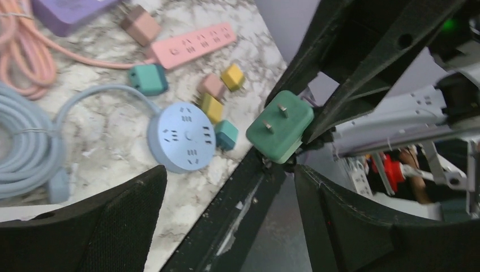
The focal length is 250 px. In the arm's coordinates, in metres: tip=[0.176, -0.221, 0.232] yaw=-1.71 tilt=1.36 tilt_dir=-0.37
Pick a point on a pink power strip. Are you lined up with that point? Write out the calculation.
Pink power strip: at (177, 50)
Spot straight below the gripper: (95, 203)
Gap right in the picture: about 0.063 m
Gap up in the picture: about 0.245 m
Picture right, in the arm's axes = (cos(yaw), sin(yaw)) = (cos(-1.71), sin(-1.71)) = (-0.139, -0.990)
Picture up, in the arm's axes = (-sin(yaw), cos(yaw)) = (0.990, -0.139)
Move = gap right * picture right + gap up * picture up = 0.063 * (-0.139, -0.990) + 0.245 * (0.990, -0.139) = (0.234, -0.096) m
Goal = tip + move = (0.176, -0.221) + (0.234, -0.096) = (0.410, -0.317) m
Length of the move = sqrt(0.234^2 + (-0.096)^2) = 0.253 m
Lined up (within 0.02 m)? 0.253 >= 0.02, so no
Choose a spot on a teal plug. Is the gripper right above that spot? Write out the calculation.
Teal plug: at (275, 130)
Spot straight below the gripper: (95, 203)
Gap right in the picture: about 0.013 m
Gap up in the picture: about 0.022 m
Picture right, in the arm's axes = (cos(yaw), sin(yaw)) = (cos(-1.71), sin(-1.71)) = (-0.139, -0.990)
Picture up, in the arm's axes = (-sin(yaw), cos(yaw)) = (0.990, -0.139)
Move = gap right * picture right + gap up * picture up = 0.013 * (-0.139, -0.990) + 0.022 * (0.990, -0.139) = (0.020, -0.016) m
Goal = tip + move = (0.176, -0.221) + (0.020, -0.016) = (0.196, -0.237) m
Length of the move = sqrt(0.020^2 + (-0.016)^2) = 0.026 m
Lined up (within 0.02 m)? 0.026 >= 0.02, so no
